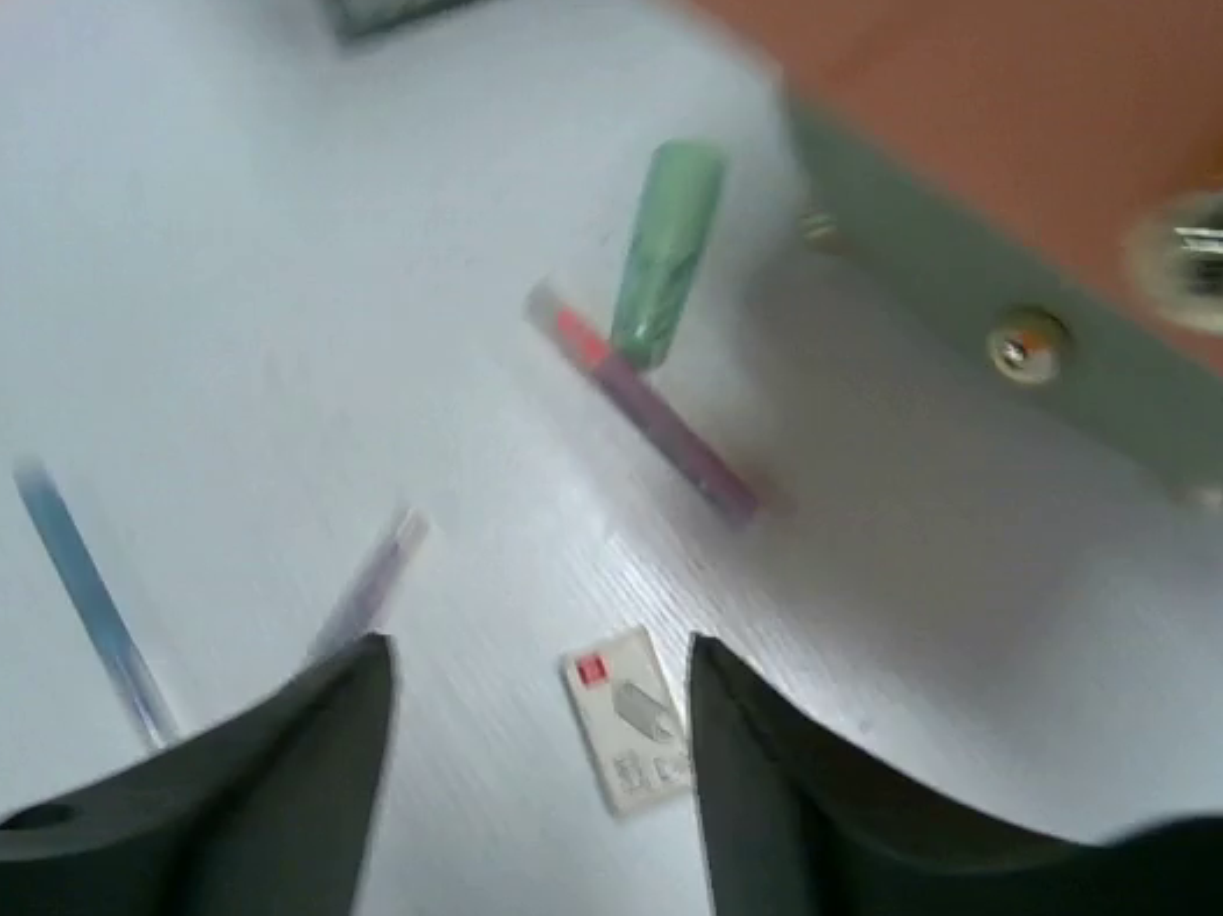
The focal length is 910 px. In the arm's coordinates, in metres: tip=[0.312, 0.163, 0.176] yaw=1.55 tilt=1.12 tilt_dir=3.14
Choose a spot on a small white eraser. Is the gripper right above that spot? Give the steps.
Small white eraser: at (614, 682)
Where the gripper would land: (579, 718)
Gap right in the picture: about 0.013 m
Gap up in the picture: about 0.012 m
Picture right, in the arm's axes = (cos(yaw), sin(yaw)) = (cos(1.55), sin(1.55)) = (0.021, 1.000)
Picture up, in the arm's axes = (-sin(yaw), cos(yaw)) = (-1.000, 0.021)
Move = gap right * picture right + gap up * picture up = 0.013 * (0.021, 1.000) + 0.012 * (-1.000, 0.021) = (-0.012, 0.013) m
Goal = tip + move = (0.312, 0.163) + (-0.012, 0.013) = (0.300, 0.176) m
Distance to move = sqrt((-0.012)^2 + 0.013^2) = 0.018 m
Lined up (within 0.02 m)? 0.018 < 0.02, so yes
